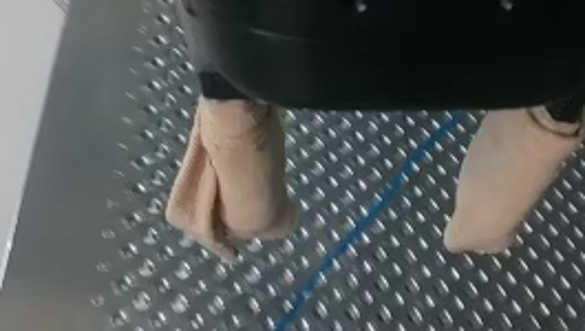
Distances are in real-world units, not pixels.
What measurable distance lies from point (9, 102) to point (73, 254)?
111 mm

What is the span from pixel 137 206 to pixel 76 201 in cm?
3.4

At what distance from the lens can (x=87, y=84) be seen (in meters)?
0.44

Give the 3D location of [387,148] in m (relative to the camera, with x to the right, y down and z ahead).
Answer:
(0.067, -0.012, 0.469)

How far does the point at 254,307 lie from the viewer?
38.8cm

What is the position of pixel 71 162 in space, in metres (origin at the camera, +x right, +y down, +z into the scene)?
(-0.132, -0.002, 0.412)

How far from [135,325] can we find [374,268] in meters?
0.14

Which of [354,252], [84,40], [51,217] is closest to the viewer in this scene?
[51,217]

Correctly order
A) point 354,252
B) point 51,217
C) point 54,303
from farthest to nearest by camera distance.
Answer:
point 354,252
point 51,217
point 54,303

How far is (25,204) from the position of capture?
0.39 m

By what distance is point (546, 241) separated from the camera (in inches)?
18.02

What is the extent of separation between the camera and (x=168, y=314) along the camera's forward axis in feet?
1.23

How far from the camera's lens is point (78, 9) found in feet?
1.56

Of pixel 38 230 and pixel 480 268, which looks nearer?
pixel 38 230

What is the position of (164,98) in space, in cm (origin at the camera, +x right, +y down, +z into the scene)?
(-8.5, -4.5, 45.2)

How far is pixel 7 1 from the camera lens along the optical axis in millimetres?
467

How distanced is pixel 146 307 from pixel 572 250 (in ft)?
0.95

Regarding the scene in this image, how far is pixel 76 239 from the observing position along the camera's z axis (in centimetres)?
38.7

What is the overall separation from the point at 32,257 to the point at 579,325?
1.103 feet

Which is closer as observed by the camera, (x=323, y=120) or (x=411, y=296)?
(x=411, y=296)

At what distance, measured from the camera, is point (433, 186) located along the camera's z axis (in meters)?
0.46

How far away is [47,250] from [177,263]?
0.230ft

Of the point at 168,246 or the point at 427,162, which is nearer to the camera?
the point at 168,246
